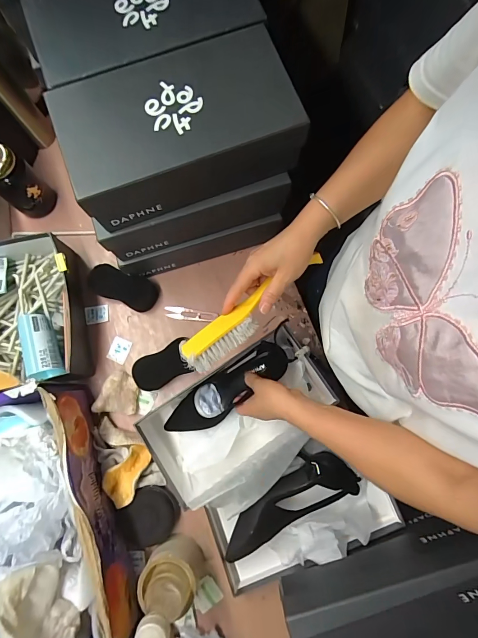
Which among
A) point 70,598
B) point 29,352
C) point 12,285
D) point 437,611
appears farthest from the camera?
point 12,285

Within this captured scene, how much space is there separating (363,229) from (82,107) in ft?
1.252

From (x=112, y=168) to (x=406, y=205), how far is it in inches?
12.78

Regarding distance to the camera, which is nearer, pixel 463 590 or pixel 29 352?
pixel 463 590

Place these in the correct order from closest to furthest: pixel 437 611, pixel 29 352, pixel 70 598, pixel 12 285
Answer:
1. pixel 437 611
2. pixel 70 598
3. pixel 29 352
4. pixel 12 285

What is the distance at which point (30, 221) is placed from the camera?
0.692 metres

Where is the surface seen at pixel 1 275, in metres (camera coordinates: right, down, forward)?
(-0.423, -0.078, 0.607)

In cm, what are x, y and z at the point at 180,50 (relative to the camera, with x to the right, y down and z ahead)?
(-7.5, -34.4, 43.7)

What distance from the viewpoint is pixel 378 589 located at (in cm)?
41.5

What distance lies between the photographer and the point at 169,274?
0.679 meters

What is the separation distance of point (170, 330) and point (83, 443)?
24.0 cm

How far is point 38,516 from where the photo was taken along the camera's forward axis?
43.5 centimetres

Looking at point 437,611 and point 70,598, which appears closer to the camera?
point 437,611

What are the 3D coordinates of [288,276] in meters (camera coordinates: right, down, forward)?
(0.061, -0.053, 0.424)

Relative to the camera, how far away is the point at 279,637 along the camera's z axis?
56.7 centimetres

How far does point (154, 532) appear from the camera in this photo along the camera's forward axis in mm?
565

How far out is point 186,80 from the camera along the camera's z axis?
42.1cm

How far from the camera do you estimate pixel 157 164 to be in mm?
407

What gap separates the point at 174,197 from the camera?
1.547ft

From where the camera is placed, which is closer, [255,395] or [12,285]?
[255,395]

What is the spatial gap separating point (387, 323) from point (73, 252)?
0.597 meters

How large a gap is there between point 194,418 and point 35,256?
437 mm

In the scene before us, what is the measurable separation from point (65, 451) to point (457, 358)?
50.6cm
